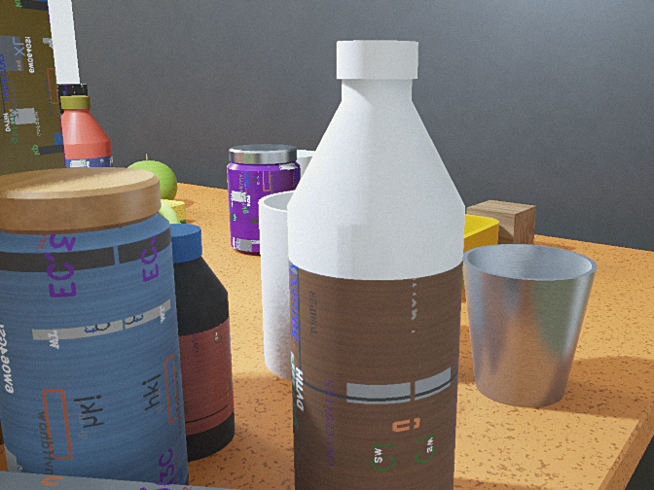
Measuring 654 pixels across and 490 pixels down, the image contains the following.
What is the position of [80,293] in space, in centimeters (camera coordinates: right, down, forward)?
(-8.6, 1.7, 23.7)

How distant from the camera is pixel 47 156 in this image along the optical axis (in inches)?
14.24

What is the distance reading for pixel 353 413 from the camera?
0.24 metres

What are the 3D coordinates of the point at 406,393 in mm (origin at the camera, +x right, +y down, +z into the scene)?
(29, 55, 241)

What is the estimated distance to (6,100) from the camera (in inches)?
13.26

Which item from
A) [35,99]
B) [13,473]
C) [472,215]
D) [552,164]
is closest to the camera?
[13,473]

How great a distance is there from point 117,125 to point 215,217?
23.13 inches

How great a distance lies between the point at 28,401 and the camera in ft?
0.81

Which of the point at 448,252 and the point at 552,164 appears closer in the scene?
the point at 448,252

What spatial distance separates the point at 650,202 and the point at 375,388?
64.5 centimetres

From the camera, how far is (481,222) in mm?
659

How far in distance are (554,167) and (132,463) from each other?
69.6 cm

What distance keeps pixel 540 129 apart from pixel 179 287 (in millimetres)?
634

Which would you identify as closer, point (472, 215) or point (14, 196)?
point (14, 196)

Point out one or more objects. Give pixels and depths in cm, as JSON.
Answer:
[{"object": "jar", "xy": [83, 323], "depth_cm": 24.0}, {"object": "bottle", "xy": [375, 289], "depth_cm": 23.0}, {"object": "cup", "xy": [525, 319], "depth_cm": 35.8}]

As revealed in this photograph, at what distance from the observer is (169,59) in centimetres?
123.4

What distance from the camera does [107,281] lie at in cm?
24.0

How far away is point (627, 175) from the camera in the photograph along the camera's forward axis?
77.1 cm
